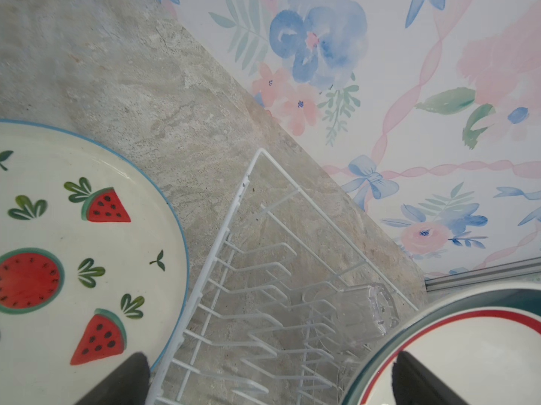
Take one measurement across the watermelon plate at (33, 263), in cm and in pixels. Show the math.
Physical span ≈ 4.1 cm
Opposite edges: (14, 250), (31, 311)
Span in the image = √((31 − 14)² + (311 − 250)²) = 63 px
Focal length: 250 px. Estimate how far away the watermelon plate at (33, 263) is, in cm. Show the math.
Depth = focal length × physical span ÷ span in the image = 250 × 4.1 ÷ 63 = 16.3 cm
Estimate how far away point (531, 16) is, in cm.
34.5
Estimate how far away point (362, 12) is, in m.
0.370
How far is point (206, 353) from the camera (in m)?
0.265
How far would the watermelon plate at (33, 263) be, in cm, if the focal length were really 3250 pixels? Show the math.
Depth = focal length × physical span ÷ span in the image = 3250 × 4.1 ÷ 63 = 211.5 cm
